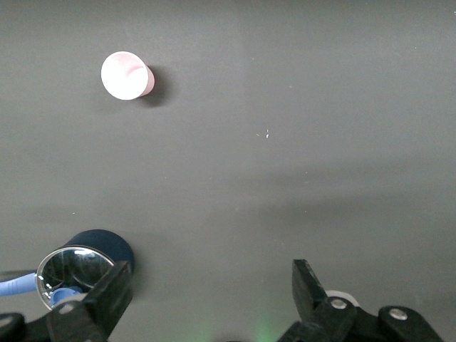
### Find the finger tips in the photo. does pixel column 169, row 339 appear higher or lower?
Lower

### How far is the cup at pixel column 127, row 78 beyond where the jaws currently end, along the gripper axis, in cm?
32.8cm

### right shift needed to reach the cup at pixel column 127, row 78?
No

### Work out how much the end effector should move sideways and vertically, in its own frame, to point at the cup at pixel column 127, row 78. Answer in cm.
Left 16.8cm and up 19.9cm

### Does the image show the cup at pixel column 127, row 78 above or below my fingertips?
Above

